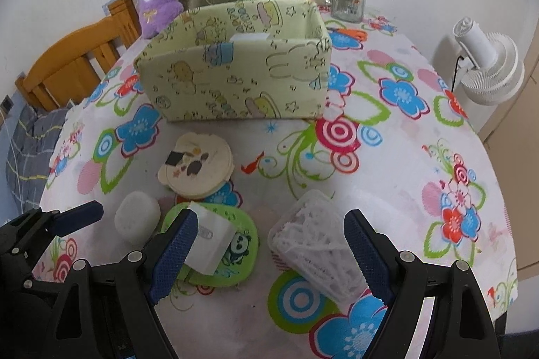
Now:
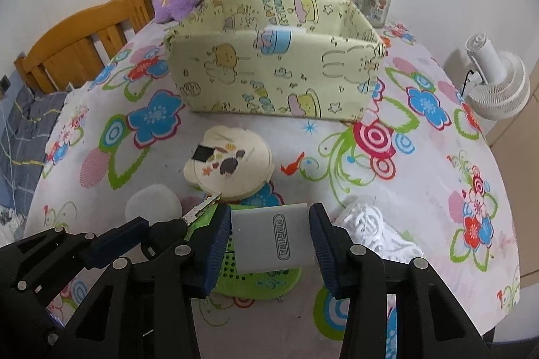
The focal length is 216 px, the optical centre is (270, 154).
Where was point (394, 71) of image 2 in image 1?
[367, 63]
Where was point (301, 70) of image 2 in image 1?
[250, 75]
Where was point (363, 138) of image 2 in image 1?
[325, 134]
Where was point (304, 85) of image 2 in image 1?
[257, 89]
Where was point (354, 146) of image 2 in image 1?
[314, 142]
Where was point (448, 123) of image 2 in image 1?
[426, 112]
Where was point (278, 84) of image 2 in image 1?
[233, 91]
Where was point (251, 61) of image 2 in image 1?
[204, 73]
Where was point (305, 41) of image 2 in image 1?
[248, 49]
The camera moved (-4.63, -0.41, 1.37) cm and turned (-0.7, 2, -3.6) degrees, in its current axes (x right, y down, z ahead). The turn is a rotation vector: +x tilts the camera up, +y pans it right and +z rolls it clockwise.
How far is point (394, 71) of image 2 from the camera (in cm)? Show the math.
Same point in image 1: (367, 63)
Lens distortion: too large to triangulate
Depth ≈ 28.8 cm
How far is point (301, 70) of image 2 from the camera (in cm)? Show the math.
Same point in image 1: (250, 75)
Lens distortion: too large to triangulate
Depth ≈ 17.0 cm
